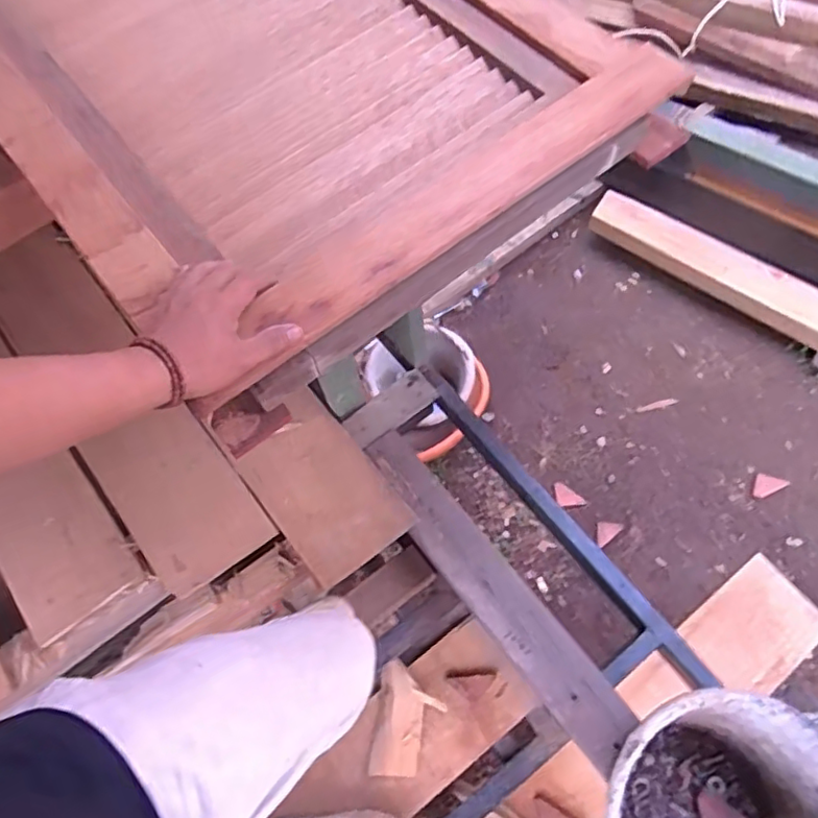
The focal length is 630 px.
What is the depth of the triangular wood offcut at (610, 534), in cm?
165.7
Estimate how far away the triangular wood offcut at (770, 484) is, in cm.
161.5
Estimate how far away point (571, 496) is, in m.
1.711
